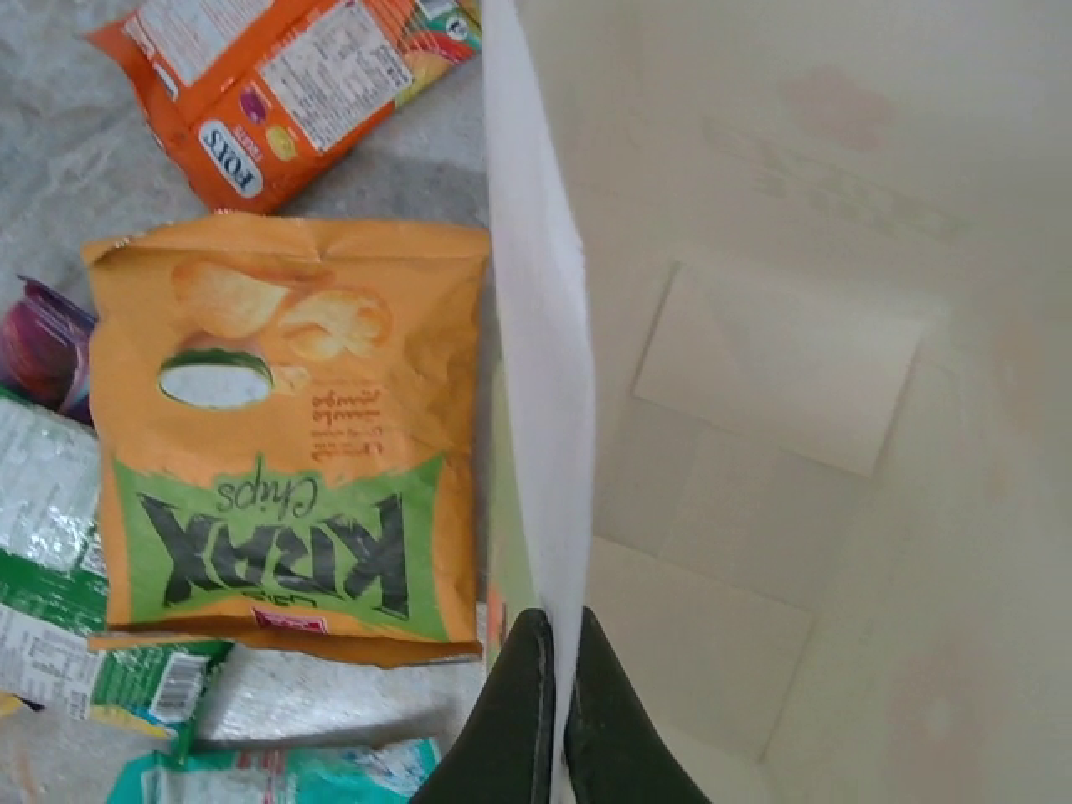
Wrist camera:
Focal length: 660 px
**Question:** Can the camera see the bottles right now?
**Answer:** No

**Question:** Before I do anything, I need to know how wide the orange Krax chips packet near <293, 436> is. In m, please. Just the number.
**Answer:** 0.143

